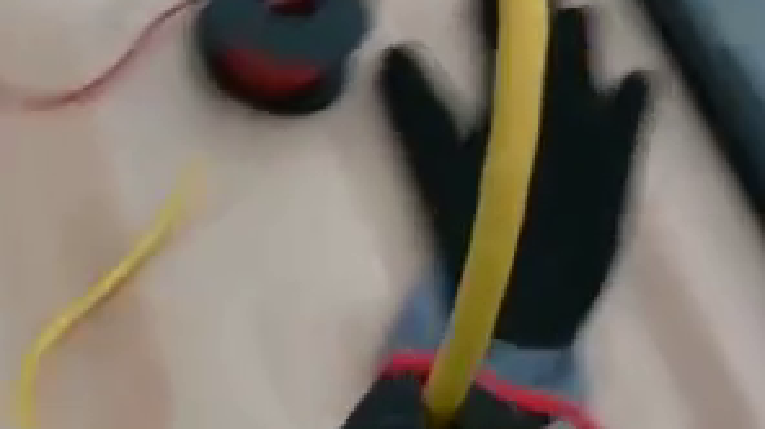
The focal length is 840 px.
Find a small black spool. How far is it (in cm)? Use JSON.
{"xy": [285, 11], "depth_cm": 31.8}
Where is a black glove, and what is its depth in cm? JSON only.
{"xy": [590, 120], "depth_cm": 35.4}
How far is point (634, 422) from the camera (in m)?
0.31
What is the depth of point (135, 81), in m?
0.32
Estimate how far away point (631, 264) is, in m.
0.35
